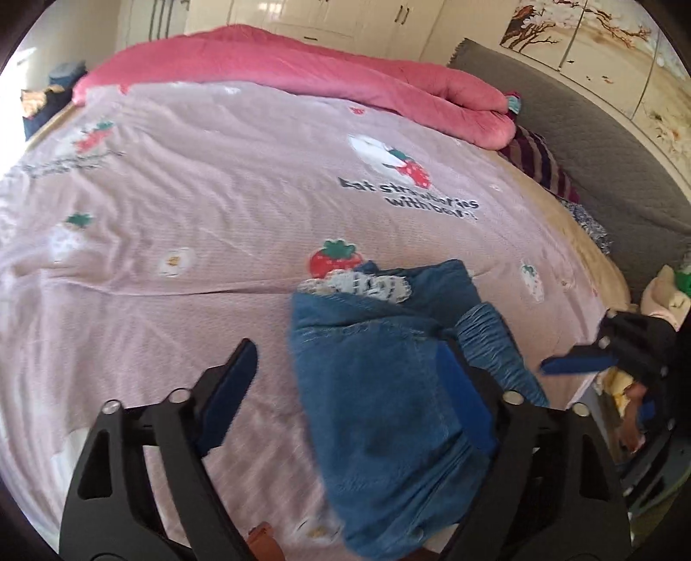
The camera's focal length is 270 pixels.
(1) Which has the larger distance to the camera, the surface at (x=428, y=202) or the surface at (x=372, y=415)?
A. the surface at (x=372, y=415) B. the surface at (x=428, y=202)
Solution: B.
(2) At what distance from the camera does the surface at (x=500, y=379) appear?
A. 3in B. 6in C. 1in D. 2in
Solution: B.
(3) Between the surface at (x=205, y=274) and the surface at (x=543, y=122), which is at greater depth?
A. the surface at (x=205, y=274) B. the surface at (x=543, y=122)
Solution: B.
